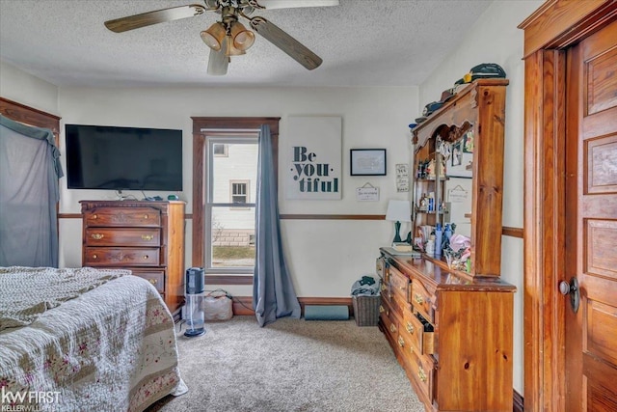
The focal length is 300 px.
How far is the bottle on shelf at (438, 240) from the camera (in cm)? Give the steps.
Edges: (438, 223), (438, 258)
True span ≈ 28.8 cm
Apparent span = 258 − 223 = 35 px
Distance from the camera = focal length × true span / apparent span = 300 × 28.8 / 35 = 246.9 cm
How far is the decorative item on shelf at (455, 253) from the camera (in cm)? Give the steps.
Edges: (457, 233), (457, 270)
True span ≈ 25.0 cm
Apparent span = 270 − 233 = 37 px
Distance from the camera = focal length × true span / apparent span = 300 × 25.0 / 37 = 202.7 cm
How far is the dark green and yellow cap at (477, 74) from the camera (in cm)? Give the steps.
Edges: (455, 82), (506, 75)
True span ≈ 29.9 cm
Apparent span = √((506 − 455)² + (82 − 75)²) = 51 px
Distance from the camera = focal length × true span / apparent span = 300 × 29.9 / 51 = 175.9 cm
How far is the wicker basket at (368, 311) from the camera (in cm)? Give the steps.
Edges: (366, 295), (366, 326)
True span ≈ 31.2 cm
Apparent span = 326 − 295 = 31 px
Distance from the camera = focal length × true span / apparent span = 300 × 31.2 / 31 = 301.9 cm
